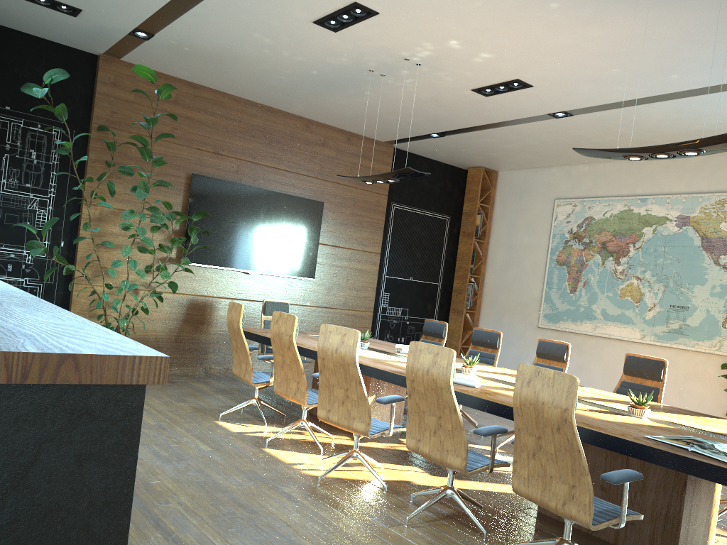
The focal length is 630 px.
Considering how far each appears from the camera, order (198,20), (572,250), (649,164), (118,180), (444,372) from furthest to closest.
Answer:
(572,250) → (649,164) → (118,180) → (198,20) → (444,372)

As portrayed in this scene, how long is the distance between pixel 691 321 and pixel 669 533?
5.21m

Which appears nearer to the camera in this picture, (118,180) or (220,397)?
(220,397)

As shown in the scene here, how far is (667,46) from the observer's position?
5.22 metres

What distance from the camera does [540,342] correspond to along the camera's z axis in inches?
257

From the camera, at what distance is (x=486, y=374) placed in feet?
17.9

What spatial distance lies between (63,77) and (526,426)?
5720 mm

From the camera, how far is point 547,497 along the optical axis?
10.7ft

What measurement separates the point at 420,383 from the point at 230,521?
1.37m

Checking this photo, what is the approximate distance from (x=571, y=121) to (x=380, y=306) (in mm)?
4143

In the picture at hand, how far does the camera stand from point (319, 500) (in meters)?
4.10

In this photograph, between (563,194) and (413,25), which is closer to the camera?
(413,25)

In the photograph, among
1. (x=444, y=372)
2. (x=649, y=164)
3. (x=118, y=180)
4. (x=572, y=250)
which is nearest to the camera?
(x=444, y=372)

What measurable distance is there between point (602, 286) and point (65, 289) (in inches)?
284

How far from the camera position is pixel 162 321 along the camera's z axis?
798 cm

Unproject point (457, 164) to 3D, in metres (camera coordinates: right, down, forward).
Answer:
(1.62, -2.36, 10.86)

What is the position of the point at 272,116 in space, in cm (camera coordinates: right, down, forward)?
(-125, -254, 864)

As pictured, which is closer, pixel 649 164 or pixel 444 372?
pixel 444 372

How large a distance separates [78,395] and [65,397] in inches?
0.9

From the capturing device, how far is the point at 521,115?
7.59 meters

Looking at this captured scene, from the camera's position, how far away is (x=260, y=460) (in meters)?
4.83

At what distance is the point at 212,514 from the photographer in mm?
3648

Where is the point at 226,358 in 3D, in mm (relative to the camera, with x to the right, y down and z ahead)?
(-1870, 769, 8561)
